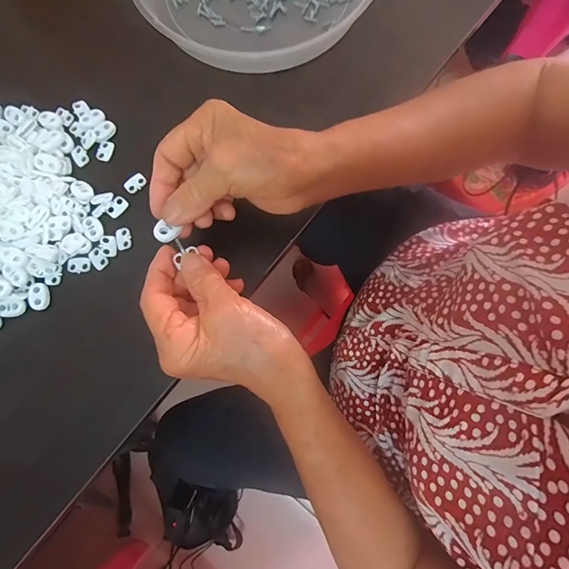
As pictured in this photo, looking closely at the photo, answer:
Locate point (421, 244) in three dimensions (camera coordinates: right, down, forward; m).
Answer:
(0.145, -0.043, 0.386)

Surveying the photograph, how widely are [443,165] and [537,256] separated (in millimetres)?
104

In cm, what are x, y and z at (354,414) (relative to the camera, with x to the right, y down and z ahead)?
(6.7, 12.5, 35.1)

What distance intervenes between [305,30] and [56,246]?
0.992 ft

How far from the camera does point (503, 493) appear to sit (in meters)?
0.187

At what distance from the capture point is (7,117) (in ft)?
1.087

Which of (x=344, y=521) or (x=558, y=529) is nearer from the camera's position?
(x=558, y=529)

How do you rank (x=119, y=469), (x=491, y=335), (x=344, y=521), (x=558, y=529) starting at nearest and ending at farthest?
1. (x=558, y=529)
2. (x=491, y=335)
3. (x=344, y=521)
4. (x=119, y=469)

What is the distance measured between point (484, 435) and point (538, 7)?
3.562ft

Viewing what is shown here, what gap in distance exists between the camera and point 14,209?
0.974 feet

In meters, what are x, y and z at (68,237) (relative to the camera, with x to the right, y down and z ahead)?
(-0.179, -0.039, 0.301)

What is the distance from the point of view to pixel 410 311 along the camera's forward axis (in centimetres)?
32.1

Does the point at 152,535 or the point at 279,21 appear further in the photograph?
the point at 152,535

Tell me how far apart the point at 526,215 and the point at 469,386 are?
4.61 inches

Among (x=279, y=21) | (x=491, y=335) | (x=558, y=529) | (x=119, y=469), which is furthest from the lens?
(x=119, y=469)

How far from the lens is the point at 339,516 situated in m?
0.254

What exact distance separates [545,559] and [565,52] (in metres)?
1.619

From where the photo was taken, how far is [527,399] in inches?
7.19

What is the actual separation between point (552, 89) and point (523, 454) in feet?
0.786

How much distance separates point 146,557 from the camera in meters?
0.964

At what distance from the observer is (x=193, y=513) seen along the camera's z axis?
36.10 inches

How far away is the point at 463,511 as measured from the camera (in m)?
0.206

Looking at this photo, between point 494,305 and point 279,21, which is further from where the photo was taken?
point 279,21
